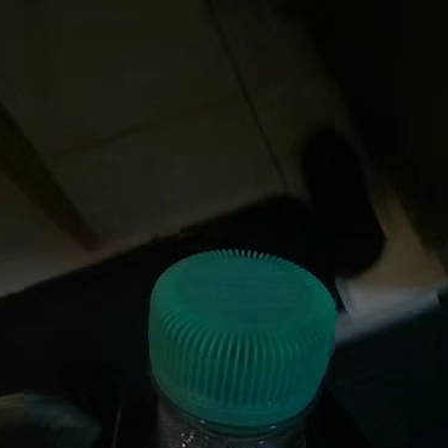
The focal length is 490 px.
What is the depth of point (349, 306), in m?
0.652
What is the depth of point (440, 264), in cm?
64.4
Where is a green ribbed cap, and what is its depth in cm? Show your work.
Pixel: (243, 322)
Edge pixels: (149, 332), (333, 346)
Size in pixels = sqrt((333 - 149)**2 + (346 - 332)**2) = 185 px
Physical size ~ 2.8 cm
Distance = focal length * physical size / size in pixels = 490 * 2.8 / 185 = 7.4 cm
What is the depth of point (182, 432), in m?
0.074
